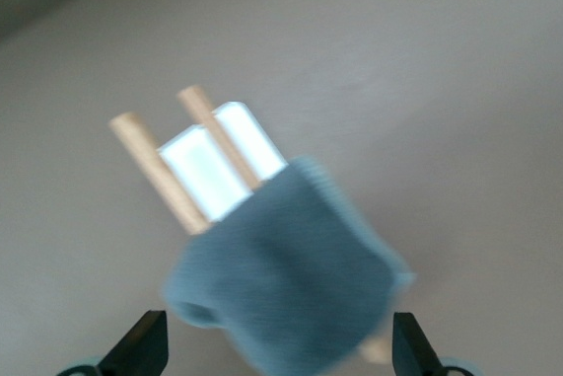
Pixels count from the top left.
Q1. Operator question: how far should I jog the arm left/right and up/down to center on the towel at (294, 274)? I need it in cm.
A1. right by 0.4 cm, up by 1.4 cm

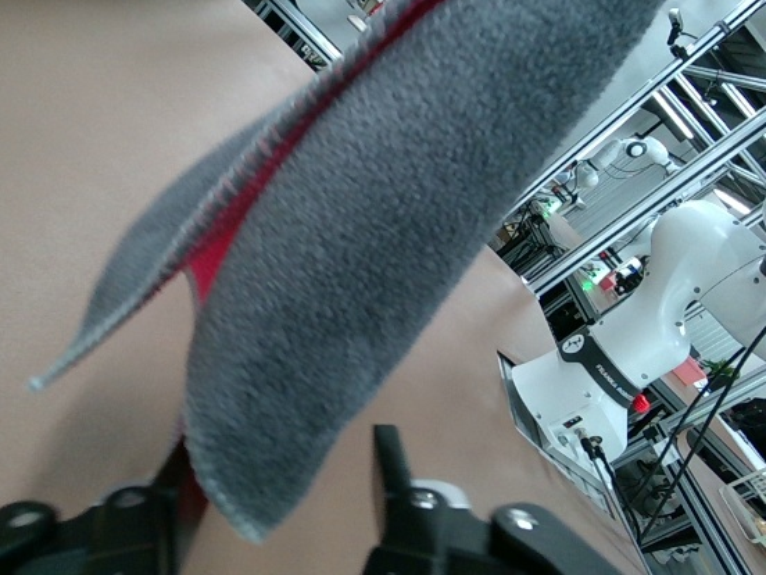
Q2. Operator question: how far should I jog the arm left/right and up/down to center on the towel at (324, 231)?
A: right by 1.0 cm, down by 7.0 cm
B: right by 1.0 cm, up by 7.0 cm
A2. B

